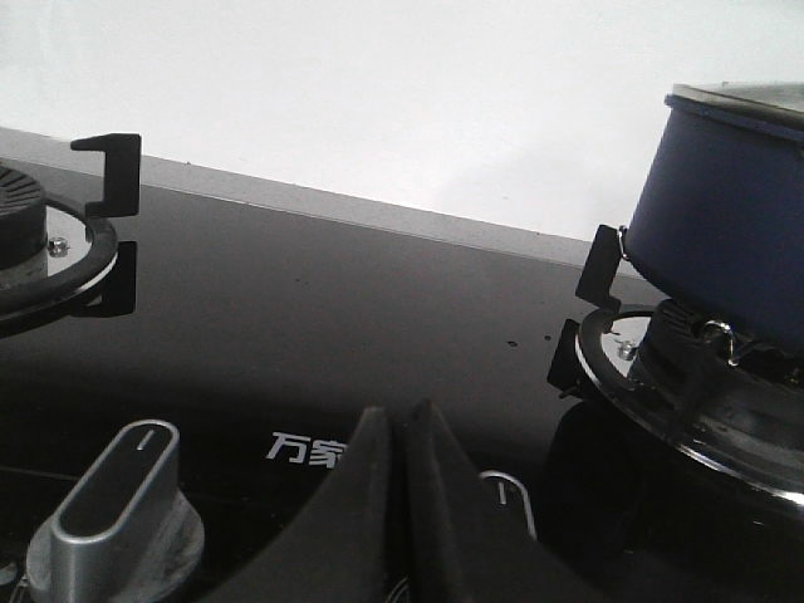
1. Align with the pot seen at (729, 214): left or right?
right
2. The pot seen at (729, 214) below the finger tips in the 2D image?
no
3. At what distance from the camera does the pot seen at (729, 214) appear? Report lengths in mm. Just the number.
259
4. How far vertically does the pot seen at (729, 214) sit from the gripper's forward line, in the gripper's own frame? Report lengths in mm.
5 up
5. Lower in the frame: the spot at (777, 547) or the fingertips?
the spot at (777, 547)
